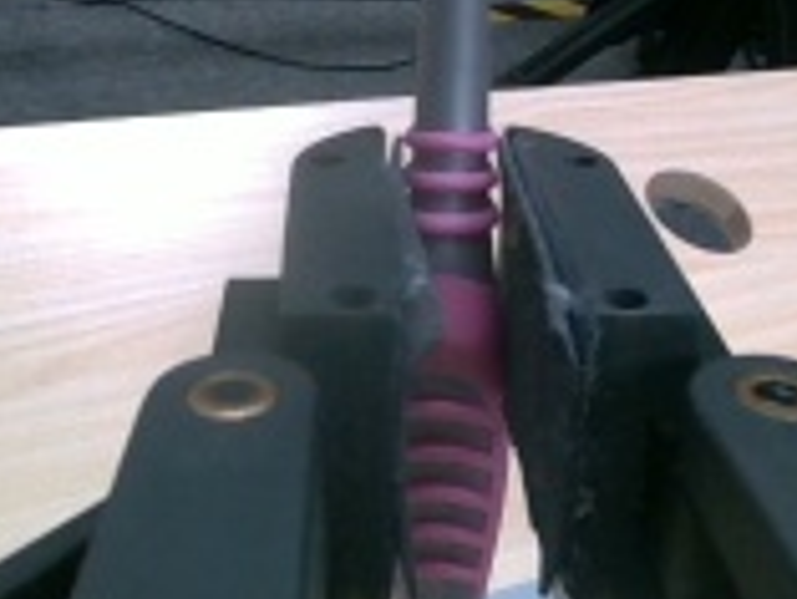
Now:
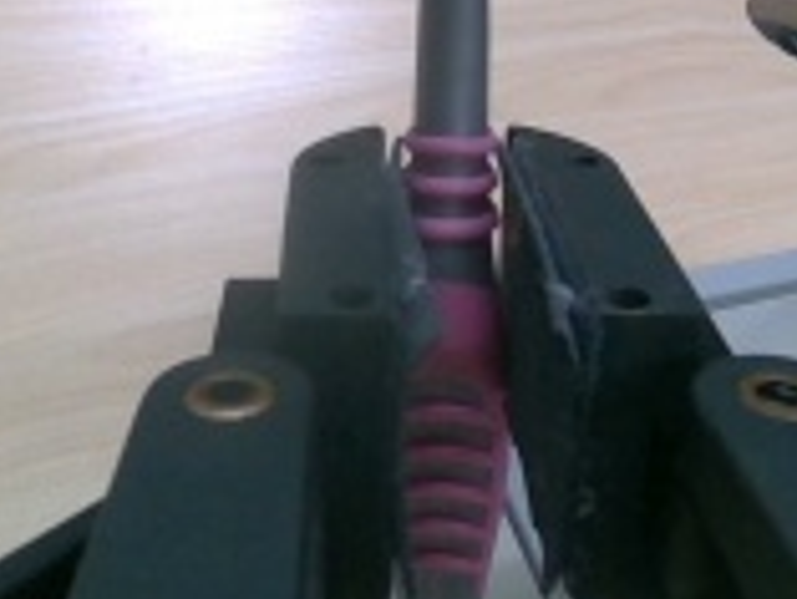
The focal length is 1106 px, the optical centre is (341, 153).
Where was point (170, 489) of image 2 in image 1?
on the gripper
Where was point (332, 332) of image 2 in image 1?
on the gripper
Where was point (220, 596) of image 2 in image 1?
on the gripper
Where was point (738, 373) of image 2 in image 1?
on the gripper
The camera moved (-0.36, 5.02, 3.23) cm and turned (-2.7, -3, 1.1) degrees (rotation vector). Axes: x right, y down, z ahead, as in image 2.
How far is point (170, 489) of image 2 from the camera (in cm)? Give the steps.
Match in image 1: it moves with the camera, so can't triangulate
Depth by eye ~ 6.2 cm
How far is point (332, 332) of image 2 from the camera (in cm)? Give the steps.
Match in image 1: it moves with the camera, so can't triangulate
Depth by eye ~ 7.6 cm
